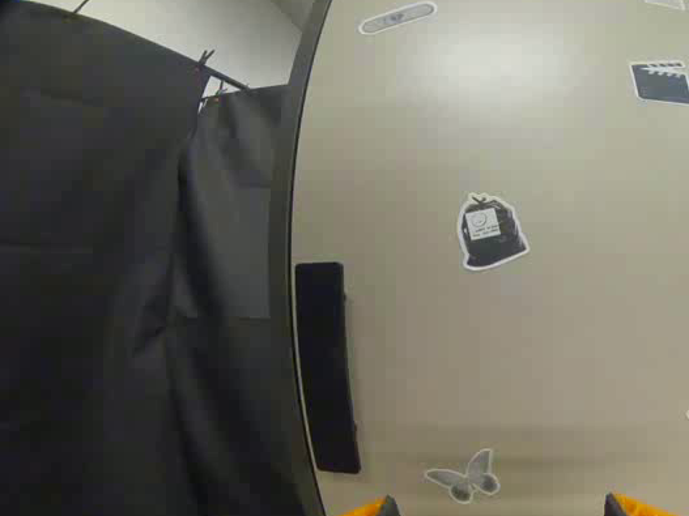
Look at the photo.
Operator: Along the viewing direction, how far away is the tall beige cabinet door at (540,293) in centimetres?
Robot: Approx. 23.5 centimeters
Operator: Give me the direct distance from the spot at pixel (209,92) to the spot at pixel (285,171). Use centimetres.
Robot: Approx. 142.5 centimeters
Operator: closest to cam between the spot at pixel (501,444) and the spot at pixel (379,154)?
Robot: The spot at pixel (501,444)
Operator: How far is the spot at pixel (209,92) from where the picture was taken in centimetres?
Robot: Approx. 146.2 centimeters
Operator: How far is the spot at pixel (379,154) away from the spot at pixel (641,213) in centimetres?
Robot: Approx. 17.4 centimeters
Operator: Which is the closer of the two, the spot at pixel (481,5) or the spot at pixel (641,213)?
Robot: The spot at pixel (641,213)
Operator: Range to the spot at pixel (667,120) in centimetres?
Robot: Approx. 21.4 centimeters
